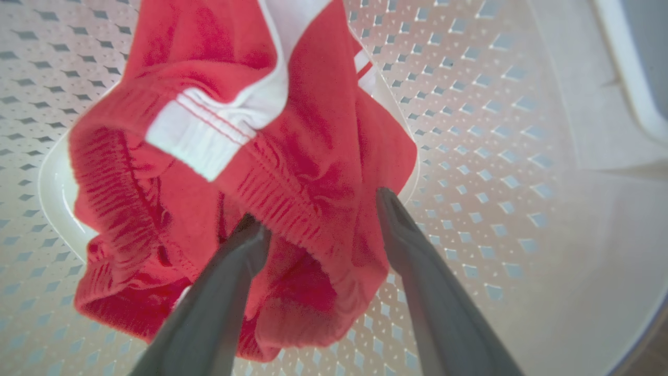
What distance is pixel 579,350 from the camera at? Roughly 8.9 cm.
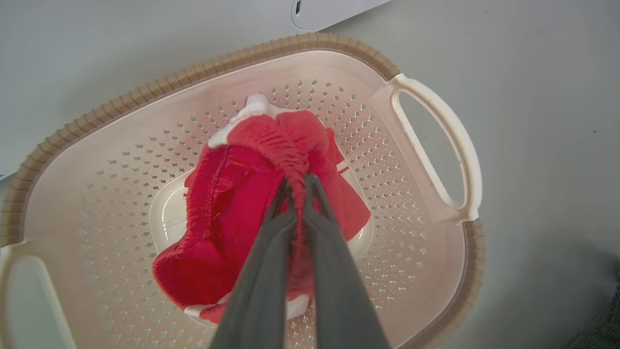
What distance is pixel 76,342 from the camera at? Roughly 14.9 cm.
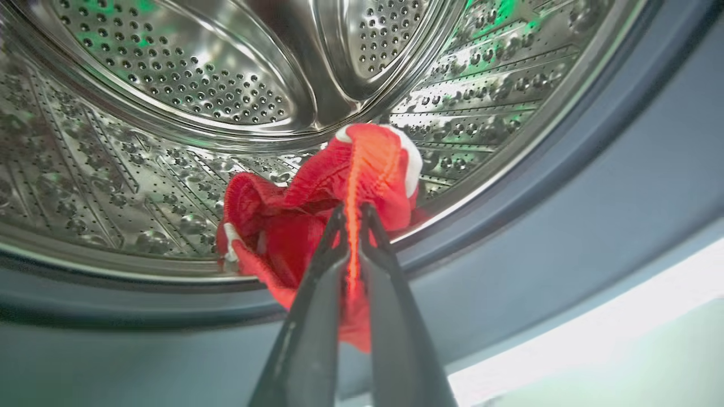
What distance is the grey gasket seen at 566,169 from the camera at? Roughly 16.7 cm.
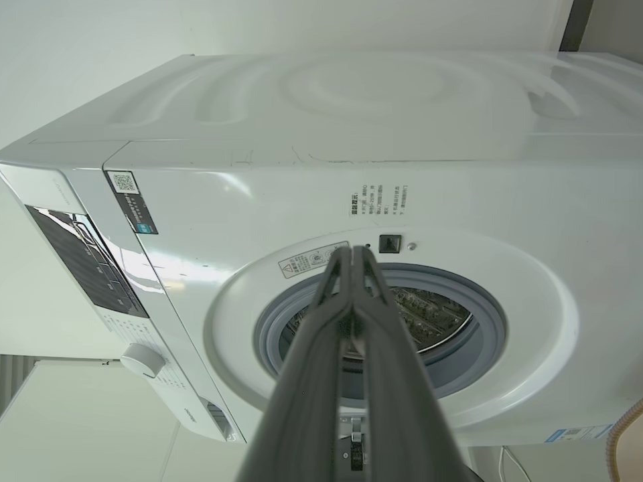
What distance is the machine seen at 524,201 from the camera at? Roughly 26.8 cm.
